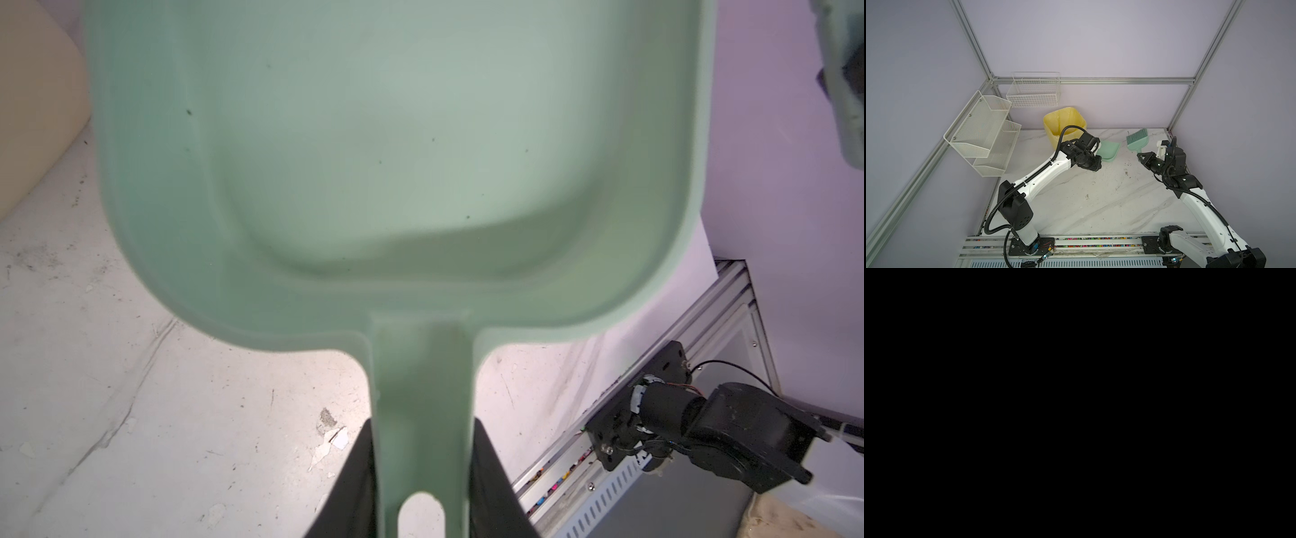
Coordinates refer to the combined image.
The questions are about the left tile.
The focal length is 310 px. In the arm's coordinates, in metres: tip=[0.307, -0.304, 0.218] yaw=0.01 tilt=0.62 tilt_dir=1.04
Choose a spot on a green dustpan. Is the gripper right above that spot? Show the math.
Green dustpan: at (422, 162)
Spot straight below the gripper: (422, 440)
Offset right in the picture ≈ -0.002 m
Offset up in the picture ≈ 0.079 m
Picture right, in the arm's axes = (cos(yaw), sin(yaw)) = (cos(0.01), sin(0.01)) = (1.000, 0.010)
Picture up, in the arm's axes = (-sin(yaw), cos(yaw)) = (-0.010, 1.000)
Move = offset right × picture right + offset up × picture up = -0.002 × (1.000, 0.010) + 0.079 × (-0.010, 1.000) = (-0.003, 0.079) m
Goal = tip + move = (0.307, -0.304) + (-0.003, 0.079) = (0.304, -0.225) m
Length of the move = √((-0.003)² + 0.079²) = 0.079 m
Lined up (within 0.02 m)? 0.079 ≥ 0.02, so no
